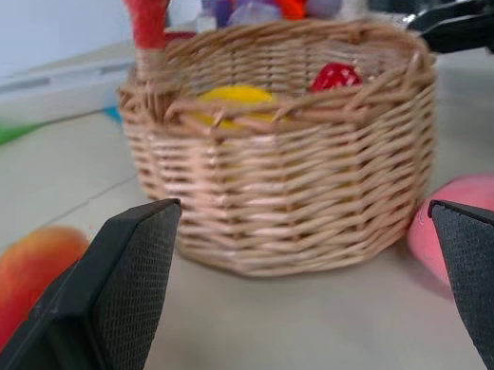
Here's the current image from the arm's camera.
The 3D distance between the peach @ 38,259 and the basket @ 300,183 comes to 13.0 centimetres.
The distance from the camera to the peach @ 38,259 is 17.6 centimetres.
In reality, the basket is 17.2 centimetres wide.
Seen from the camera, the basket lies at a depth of 18.0 centimetres.
